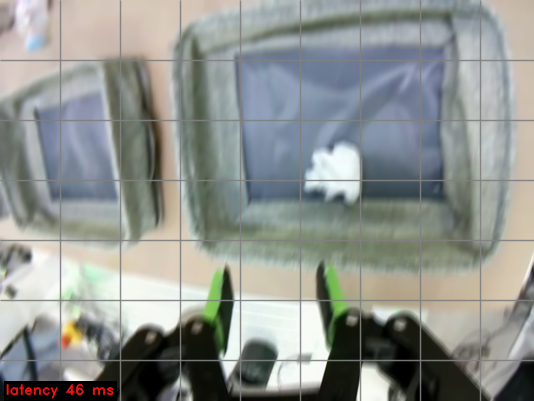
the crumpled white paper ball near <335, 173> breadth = 5.0 cm.
